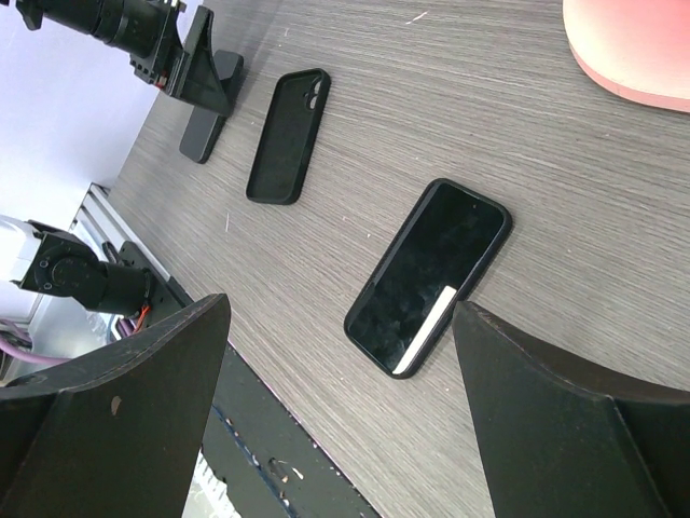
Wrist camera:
Compute the distance along the gripper's forward axis from the finger tips to the matte black phone case at (501, 236). Measure in cm. Reply in plain English.
Answer:
Estimated 11.9 centimeters.
For the matte black phone case at (501, 236), what's the left/right correction for the gripper? Measure in cm. Reply in plain English.
Answer:
11.1 centimeters to the right.
